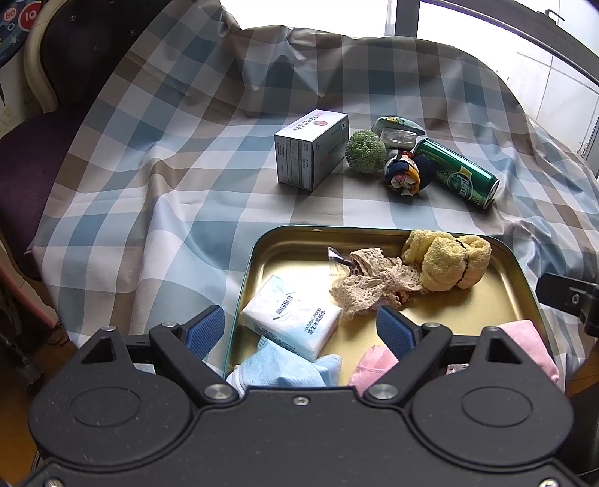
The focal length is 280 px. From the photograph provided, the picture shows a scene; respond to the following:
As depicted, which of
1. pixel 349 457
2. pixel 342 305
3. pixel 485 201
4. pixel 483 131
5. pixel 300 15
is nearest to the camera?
pixel 349 457

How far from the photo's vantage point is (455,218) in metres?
0.345

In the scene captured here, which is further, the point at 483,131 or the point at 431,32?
the point at 431,32

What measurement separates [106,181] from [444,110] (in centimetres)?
74.0

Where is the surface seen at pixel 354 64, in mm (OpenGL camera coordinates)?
(122, 423, -553)

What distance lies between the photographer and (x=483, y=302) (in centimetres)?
25.9

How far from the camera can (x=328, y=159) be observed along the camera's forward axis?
0.384 meters

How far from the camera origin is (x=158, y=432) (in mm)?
42

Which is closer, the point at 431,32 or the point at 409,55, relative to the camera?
the point at 409,55

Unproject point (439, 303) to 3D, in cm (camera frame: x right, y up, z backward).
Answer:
(14.4, -6.1, -26.3)

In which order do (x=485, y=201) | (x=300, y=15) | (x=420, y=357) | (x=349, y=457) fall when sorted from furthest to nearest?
(x=300, y=15) > (x=485, y=201) > (x=420, y=357) > (x=349, y=457)

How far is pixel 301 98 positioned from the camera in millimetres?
580

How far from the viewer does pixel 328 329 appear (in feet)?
0.737

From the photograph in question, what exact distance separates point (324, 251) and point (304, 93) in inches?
17.37

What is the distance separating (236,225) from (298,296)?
5.34 inches

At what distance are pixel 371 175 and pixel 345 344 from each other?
0.270 m

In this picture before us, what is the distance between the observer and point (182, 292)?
0.239 m

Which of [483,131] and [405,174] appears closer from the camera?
[405,174]

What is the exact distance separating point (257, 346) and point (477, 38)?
1106 mm

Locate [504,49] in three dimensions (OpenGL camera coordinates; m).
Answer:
(0.754, 0.729, -0.637)

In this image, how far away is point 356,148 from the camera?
0.388 meters

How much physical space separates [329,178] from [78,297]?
0.408 meters

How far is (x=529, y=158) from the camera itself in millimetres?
491
